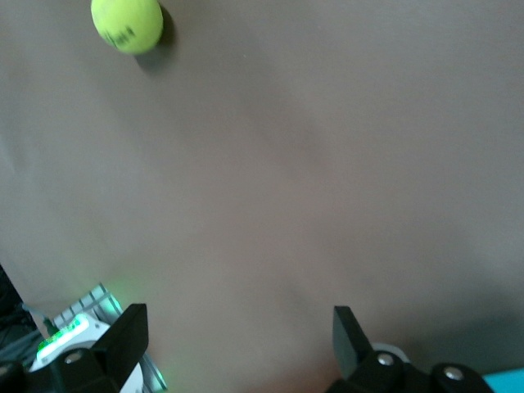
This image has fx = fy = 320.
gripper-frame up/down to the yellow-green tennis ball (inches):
up: 8
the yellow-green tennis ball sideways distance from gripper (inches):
left: 4
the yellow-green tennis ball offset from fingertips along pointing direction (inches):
6
